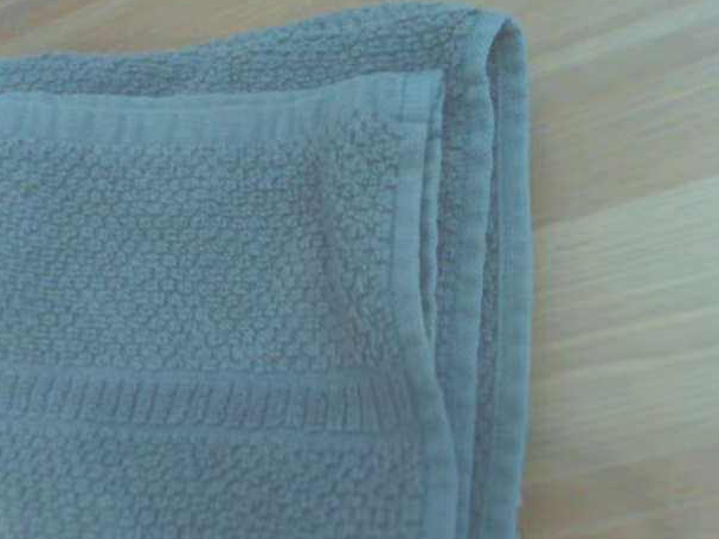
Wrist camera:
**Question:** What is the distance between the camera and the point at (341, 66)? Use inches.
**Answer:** 8.8 in.

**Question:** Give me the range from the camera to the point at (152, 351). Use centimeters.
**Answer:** 21.4 cm.

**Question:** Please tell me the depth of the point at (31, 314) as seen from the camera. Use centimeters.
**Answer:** 22.9 cm.

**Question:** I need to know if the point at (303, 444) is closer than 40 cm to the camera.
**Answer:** Yes.

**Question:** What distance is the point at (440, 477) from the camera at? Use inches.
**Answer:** 7.2 in.

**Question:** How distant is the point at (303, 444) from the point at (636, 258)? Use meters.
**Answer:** 0.104 m.

